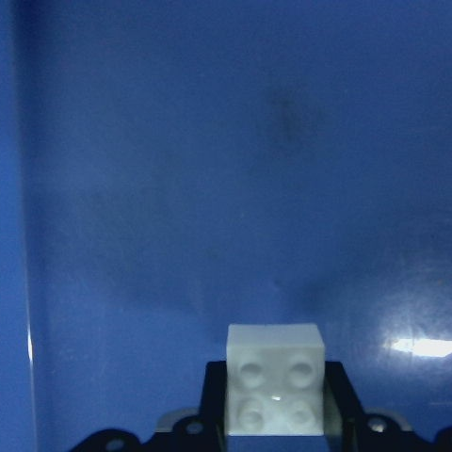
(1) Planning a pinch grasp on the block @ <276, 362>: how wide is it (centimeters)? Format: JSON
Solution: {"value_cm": 3.1}
